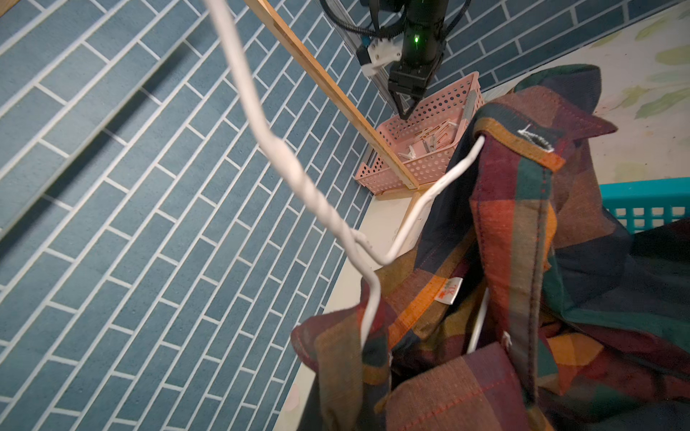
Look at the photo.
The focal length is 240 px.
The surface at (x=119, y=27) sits 40.4 centimetres from the camera.
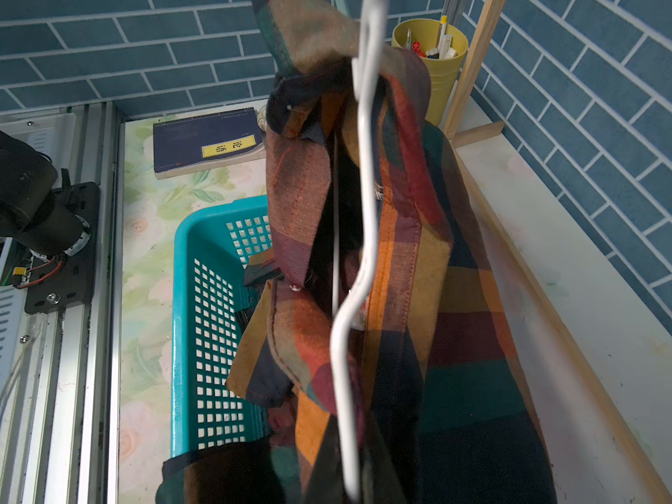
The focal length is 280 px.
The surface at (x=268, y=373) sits 28.2 centimetres from the camera.
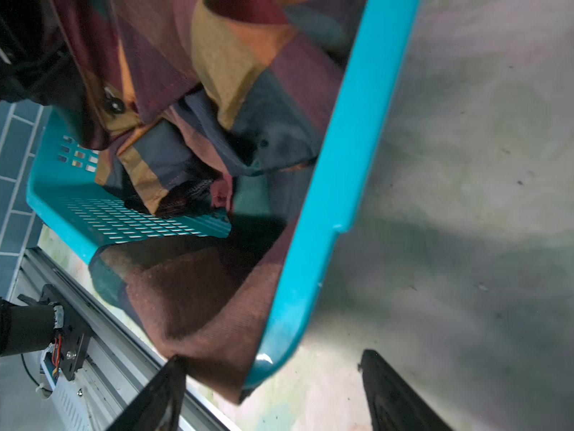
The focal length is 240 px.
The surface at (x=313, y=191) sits 7.8 centimetres from the camera.
